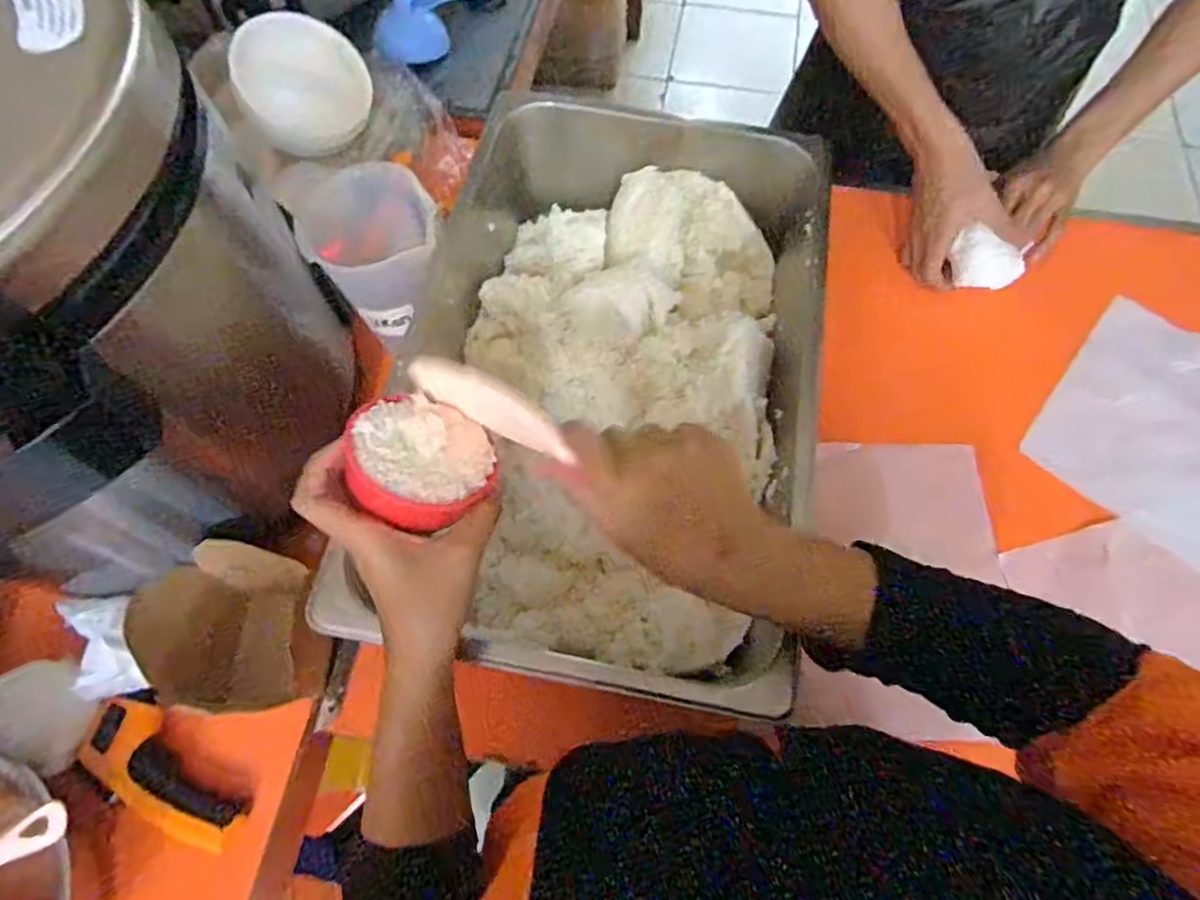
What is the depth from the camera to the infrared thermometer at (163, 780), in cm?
51.9
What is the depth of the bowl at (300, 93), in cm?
68.4
